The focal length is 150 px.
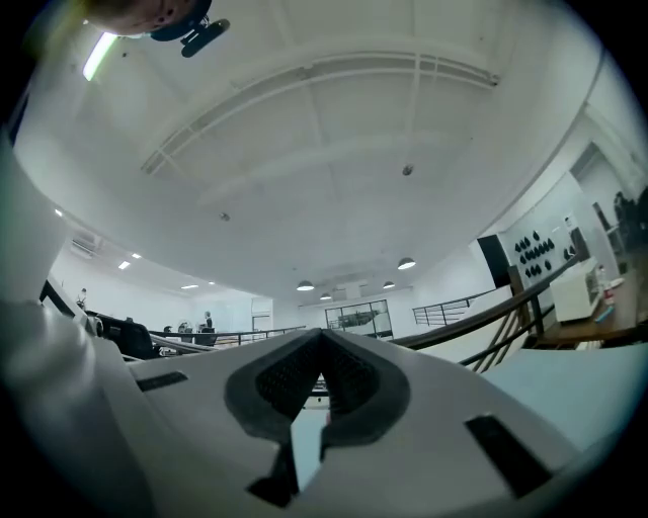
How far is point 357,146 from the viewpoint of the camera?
210.9cm

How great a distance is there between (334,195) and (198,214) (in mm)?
2867

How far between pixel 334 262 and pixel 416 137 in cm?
429.7

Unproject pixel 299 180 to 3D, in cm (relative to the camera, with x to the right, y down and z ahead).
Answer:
(-46.3, -137.8, 258.5)

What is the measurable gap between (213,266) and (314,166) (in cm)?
306.0

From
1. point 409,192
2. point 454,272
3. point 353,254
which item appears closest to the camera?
point 409,192

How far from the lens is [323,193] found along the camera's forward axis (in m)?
2.945

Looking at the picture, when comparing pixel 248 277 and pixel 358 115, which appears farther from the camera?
pixel 248 277

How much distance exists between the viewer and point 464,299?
3158 millimetres

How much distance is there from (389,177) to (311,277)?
4498 millimetres

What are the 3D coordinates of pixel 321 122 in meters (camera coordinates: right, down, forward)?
(-0.047, -1.875, 1.743)

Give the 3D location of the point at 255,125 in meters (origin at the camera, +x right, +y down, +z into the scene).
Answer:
(-0.947, -1.794, 1.613)

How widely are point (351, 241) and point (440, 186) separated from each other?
2.745m

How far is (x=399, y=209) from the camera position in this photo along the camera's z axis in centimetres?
350.8

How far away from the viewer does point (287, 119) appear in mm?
1635

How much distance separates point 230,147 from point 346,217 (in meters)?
2.754

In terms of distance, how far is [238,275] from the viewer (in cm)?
376.3

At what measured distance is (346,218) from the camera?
3652 mm

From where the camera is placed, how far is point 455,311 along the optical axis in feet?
11.654

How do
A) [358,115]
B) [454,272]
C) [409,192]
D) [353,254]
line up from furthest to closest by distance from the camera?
[353,254], [454,272], [409,192], [358,115]

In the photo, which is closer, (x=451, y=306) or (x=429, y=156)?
(x=429, y=156)

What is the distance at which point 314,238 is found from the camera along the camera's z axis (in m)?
4.179

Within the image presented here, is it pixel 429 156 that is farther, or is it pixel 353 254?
pixel 353 254
